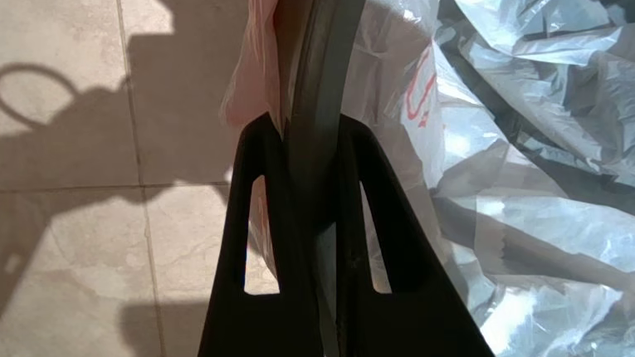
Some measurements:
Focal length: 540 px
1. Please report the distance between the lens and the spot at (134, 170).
The camera is 44.1 cm from the spot at (134, 170).
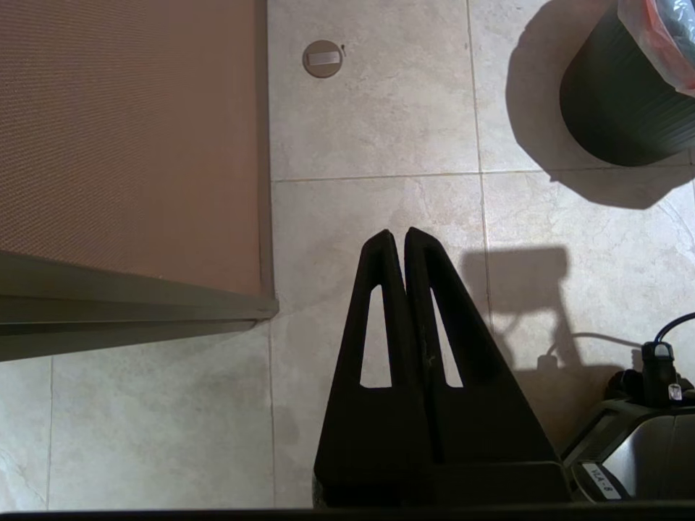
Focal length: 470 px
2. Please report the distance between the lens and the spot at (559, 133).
The camera is 68.0 cm from the spot at (559, 133).
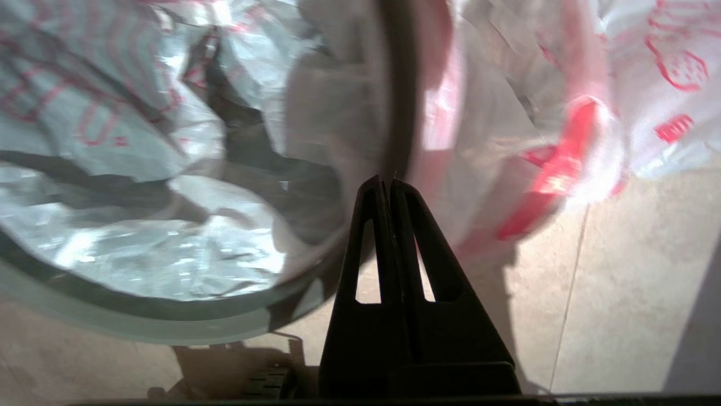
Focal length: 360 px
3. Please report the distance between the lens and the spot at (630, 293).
The camera is 52.6 cm from the spot at (630, 293).
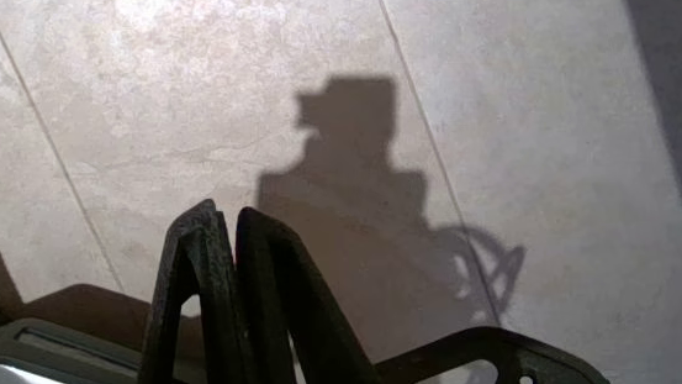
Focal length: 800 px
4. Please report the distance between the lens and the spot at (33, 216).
The camera is 69.6 cm from the spot at (33, 216).
